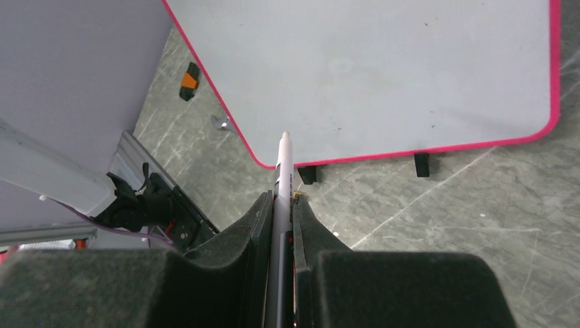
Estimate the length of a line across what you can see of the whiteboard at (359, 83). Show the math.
Actual span ≈ 36.0 cm
Endpoints: (210, 83), (557, 83)
Apparent span = 557 - 210 = 347 px
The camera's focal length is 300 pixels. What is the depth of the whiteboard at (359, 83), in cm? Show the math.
Depth = focal length × actual span / apparent span = 300 × 36.0 / 347 = 31.1 cm
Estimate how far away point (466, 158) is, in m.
0.318
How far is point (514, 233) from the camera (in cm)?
28.7
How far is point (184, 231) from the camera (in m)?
0.571
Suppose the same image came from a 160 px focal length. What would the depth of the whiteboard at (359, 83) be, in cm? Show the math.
Depth = focal length × actual span / apparent span = 160 × 36.0 / 347 = 16.6 cm
